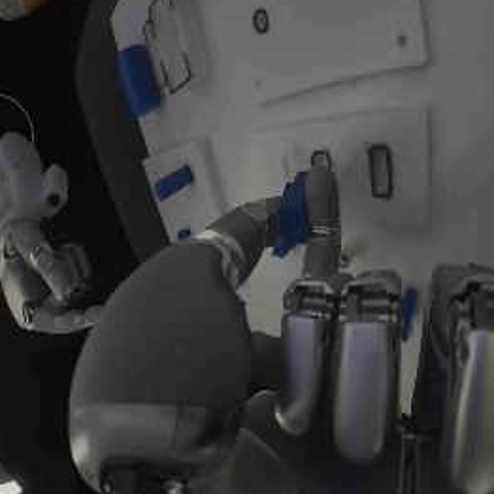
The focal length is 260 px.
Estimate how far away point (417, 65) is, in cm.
9.0
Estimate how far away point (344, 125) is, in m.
0.126
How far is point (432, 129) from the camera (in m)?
0.103
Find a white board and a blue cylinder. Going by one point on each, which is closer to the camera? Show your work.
White board: at (195, 208), depth: about 26.0 cm
Blue cylinder: at (142, 95), depth: about 22.3 cm
Compare the depths: 22.3 < 26.0
Answer: blue cylinder
